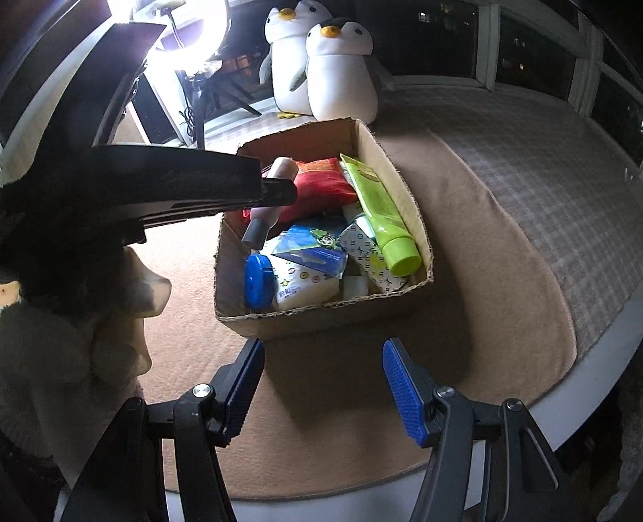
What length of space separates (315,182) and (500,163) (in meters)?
0.327

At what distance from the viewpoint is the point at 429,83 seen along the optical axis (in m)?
0.495

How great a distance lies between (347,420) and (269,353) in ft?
0.310

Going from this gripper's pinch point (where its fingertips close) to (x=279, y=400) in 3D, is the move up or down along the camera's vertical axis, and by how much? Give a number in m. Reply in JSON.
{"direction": "down", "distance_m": 0.071}

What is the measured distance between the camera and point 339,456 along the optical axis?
0.547ft

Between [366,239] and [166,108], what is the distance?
58.5 cm

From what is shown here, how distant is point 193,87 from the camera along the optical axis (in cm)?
35.0

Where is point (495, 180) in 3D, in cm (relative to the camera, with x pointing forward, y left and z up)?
(28.3, -25.8, 14.6)

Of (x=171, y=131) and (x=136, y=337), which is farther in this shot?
(x=171, y=131)

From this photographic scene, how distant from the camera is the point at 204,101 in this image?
374 millimetres

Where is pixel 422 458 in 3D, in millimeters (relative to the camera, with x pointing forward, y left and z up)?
(153, -83, -148)

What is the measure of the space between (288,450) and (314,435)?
0.091 ft

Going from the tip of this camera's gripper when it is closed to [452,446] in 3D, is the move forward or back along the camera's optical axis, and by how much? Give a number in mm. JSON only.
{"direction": "back", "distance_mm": 79}

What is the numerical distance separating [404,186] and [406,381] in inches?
7.09

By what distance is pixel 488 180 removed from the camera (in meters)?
0.284

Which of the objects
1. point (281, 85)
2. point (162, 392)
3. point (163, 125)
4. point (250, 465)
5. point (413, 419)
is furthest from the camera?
point (163, 125)

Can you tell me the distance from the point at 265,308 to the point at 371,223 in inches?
4.63

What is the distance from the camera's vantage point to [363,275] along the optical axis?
0.742 ft

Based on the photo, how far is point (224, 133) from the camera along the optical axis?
49.2 centimetres

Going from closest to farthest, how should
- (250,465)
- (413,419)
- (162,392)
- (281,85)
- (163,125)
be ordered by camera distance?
(413,419)
(250,465)
(162,392)
(281,85)
(163,125)

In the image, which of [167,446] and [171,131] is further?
[171,131]

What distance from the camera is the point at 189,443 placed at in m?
0.051

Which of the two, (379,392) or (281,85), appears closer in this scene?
(379,392)

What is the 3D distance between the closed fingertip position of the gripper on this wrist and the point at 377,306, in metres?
0.062

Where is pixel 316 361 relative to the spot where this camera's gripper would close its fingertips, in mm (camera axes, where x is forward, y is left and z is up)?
(82, 7, -36)

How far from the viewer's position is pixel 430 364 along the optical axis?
191 mm

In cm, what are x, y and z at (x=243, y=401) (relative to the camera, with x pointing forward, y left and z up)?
(8.3, 3.0, -4.7)
